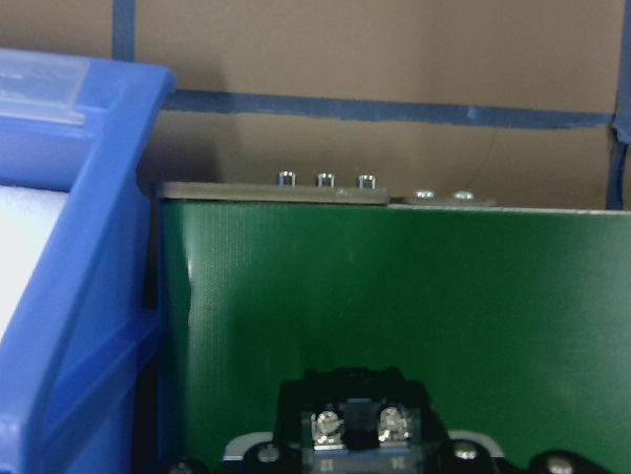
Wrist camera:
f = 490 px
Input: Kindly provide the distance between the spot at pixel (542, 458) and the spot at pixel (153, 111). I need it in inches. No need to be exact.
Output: 6 inches
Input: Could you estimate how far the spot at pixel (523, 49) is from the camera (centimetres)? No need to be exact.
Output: 24 centimetres
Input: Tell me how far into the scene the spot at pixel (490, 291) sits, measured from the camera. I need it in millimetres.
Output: 174 millimetres
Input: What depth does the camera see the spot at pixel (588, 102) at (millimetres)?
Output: 243 millimetres
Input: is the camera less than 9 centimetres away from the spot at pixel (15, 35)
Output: No
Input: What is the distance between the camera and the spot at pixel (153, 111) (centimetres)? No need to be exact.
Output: 16 centimetres
